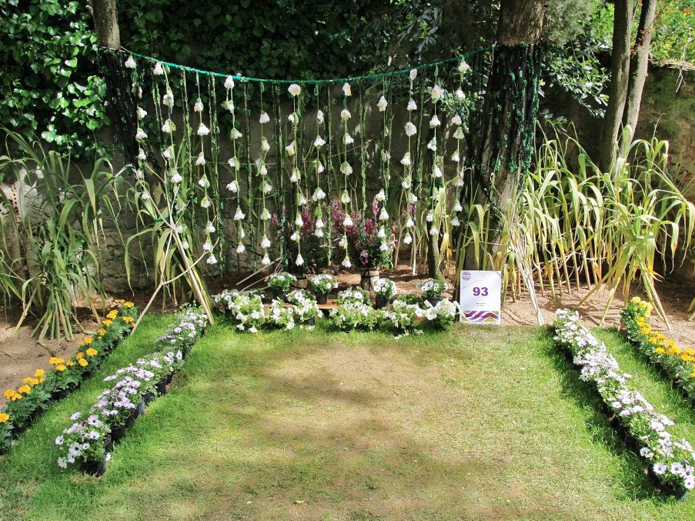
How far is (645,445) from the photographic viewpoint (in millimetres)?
2511

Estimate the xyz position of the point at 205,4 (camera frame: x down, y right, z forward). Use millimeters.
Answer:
(-1901, -1056, 4412)

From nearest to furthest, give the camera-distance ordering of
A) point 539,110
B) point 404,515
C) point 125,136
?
point 404,515
point 125,136
point 539,110

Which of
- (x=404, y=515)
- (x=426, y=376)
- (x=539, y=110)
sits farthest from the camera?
(x=539, y=110)

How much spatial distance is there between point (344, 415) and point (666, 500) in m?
1.42

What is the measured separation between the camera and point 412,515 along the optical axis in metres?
2.27

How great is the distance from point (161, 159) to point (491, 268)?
8.44 ft

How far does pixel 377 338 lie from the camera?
379 cm

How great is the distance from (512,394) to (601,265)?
1752mm

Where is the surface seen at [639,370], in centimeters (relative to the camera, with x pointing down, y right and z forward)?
(62, 164, 332)

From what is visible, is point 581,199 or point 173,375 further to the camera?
point 581,199

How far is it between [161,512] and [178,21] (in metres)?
3.47

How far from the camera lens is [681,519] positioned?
224 cm

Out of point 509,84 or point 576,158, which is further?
point 576,158

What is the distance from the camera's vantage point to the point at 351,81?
423cm

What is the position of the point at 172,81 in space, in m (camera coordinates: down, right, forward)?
(-1.28, -1.26, 4.28)

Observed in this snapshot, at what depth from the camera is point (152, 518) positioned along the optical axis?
2273 millimetres

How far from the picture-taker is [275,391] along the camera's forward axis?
3.20m

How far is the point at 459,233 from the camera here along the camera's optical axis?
423 centimetres

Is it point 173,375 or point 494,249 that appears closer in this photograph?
point 173,375

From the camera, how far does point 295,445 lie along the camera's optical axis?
271 centimetres

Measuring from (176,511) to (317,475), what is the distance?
1.88 feet

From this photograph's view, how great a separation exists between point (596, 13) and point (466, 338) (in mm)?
3068
